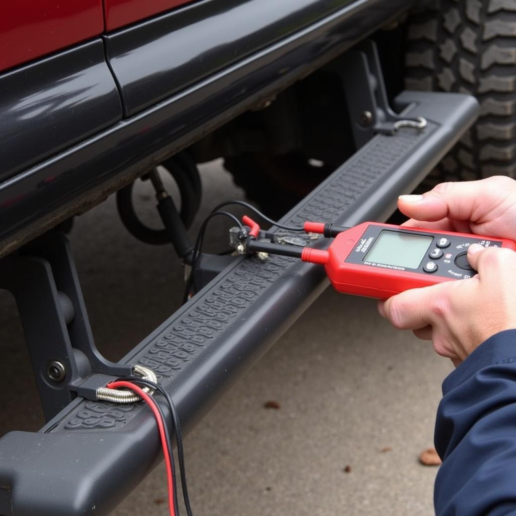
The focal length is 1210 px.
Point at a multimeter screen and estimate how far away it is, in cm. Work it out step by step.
Location: (399, 249)
Opposite edges: (366, 254), (429, 246)
Size in the image = sqrt((429 - 366)^2 + (254 - 246)^2) = 64 px
Physical size: about 5.3 cm
Distance from the camera = focal length * physical size / size in the image = 1210 * 5.3 / 64 = 100.2 cm
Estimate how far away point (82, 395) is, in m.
0.94
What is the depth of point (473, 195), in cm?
100.3
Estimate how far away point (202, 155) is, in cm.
141.4
